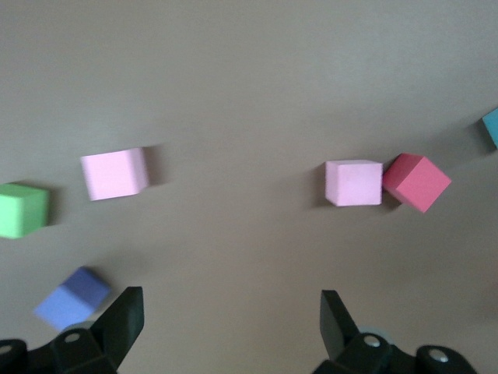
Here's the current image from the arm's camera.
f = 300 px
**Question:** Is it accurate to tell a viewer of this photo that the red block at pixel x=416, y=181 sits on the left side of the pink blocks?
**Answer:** no

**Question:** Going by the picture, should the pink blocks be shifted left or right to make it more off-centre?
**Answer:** left

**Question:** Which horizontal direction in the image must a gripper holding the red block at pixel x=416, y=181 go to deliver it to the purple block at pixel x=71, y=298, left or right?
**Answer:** left

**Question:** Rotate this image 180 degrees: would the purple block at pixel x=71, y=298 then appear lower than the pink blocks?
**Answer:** no

